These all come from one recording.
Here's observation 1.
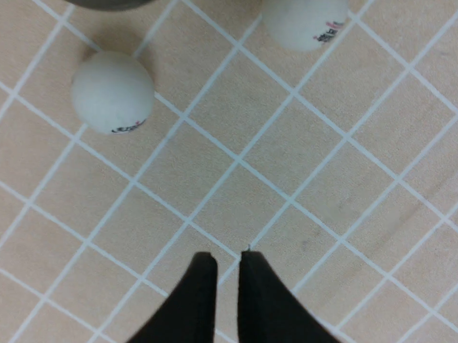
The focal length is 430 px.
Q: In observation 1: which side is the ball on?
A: left
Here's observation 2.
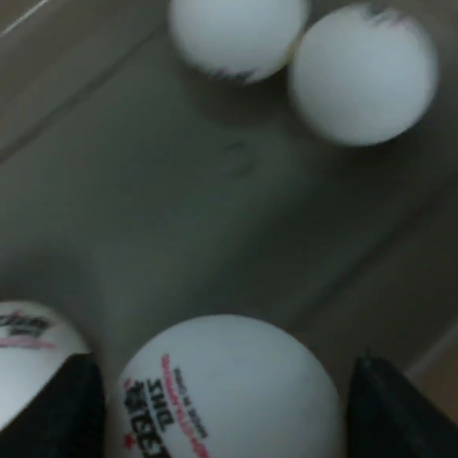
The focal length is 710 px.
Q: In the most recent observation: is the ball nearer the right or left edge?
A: right
